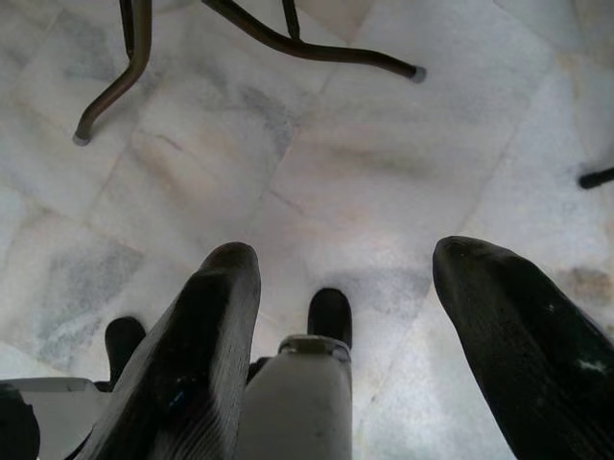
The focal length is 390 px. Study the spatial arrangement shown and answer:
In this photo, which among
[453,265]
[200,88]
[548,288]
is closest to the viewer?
[548,288]

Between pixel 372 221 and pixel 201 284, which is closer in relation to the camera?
pixel 201 284

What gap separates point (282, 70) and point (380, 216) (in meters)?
0.32

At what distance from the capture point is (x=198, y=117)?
70.5 cm

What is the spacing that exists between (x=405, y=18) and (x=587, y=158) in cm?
39.9

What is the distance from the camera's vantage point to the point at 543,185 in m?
0.64

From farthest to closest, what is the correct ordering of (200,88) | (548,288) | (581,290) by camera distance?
(200,88) → (581,290) → (548,288)

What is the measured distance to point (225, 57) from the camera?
712 millimetres

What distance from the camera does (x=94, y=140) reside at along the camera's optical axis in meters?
0.72

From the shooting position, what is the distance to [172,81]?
2.355 ft

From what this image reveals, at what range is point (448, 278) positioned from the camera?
9.3cm

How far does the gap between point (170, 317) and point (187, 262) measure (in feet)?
2.10

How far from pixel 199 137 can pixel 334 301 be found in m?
0.38

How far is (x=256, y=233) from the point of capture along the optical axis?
0.67 meters

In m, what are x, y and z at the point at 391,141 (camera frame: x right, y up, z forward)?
(0.149, 0.149, 0.668)

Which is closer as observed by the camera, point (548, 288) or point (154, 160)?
point (548, 288)

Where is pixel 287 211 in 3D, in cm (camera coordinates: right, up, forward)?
(-3.3, 2.6, 67.2)

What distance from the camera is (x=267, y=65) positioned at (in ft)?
2.30

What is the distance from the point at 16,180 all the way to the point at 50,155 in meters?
0.08

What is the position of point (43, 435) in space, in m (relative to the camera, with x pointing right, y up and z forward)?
(-0.228, -0.182, 0.332)

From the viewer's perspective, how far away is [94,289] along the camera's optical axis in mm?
689

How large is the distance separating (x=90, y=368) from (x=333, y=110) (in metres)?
0.63

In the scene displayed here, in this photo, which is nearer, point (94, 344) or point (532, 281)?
point (532, 281)
